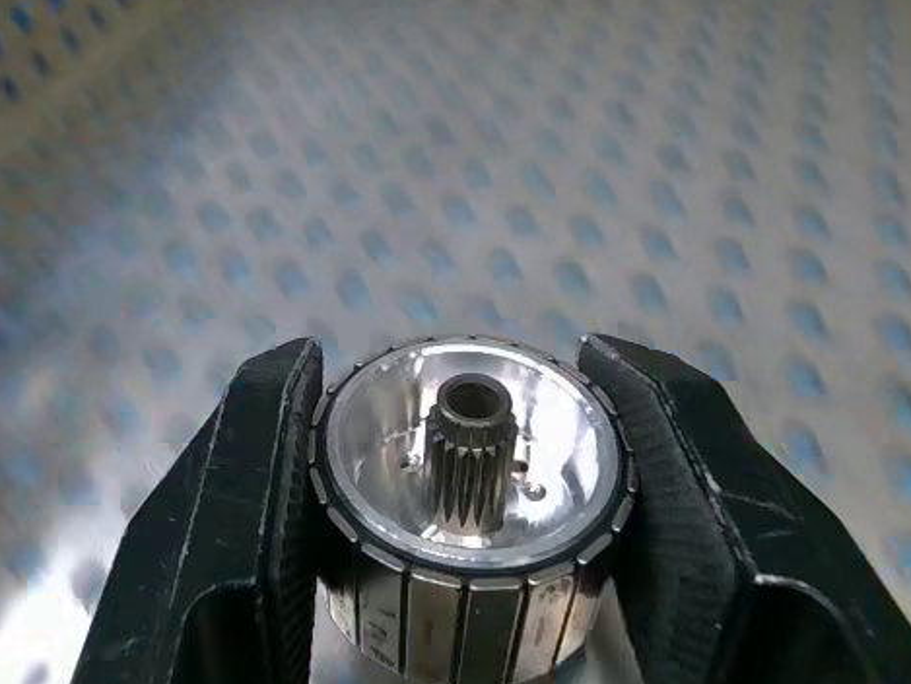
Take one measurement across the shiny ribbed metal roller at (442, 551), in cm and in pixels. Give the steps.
True size ≈ 3.8 cm
Edge pixels: (401, 673), (514, 344)
Apparent size = √((514 - 401)² + (673 - 344)²) = 348 px
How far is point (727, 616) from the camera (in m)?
0.060
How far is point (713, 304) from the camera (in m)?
0.158
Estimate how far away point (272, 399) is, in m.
0.081
